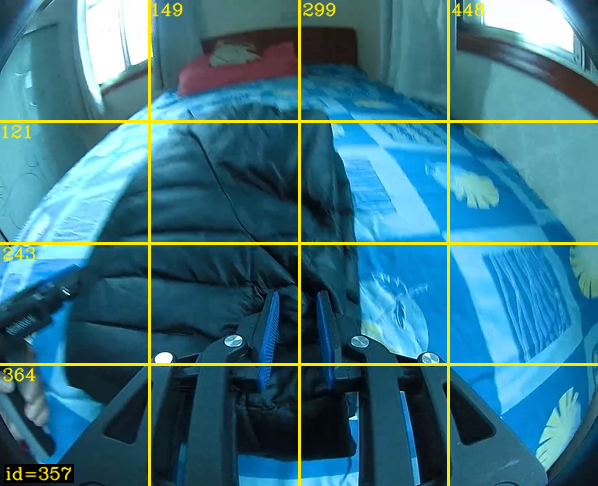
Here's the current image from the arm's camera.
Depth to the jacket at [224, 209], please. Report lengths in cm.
17.1
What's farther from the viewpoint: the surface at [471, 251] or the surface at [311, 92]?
surface at [311, 92]
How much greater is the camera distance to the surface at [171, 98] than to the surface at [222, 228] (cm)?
85.2
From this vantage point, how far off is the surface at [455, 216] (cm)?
25.3
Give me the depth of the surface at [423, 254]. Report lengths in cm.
21.8
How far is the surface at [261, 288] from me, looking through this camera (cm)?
14.6
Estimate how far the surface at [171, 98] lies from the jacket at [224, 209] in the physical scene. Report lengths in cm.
138.2
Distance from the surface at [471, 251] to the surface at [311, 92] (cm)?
76.1
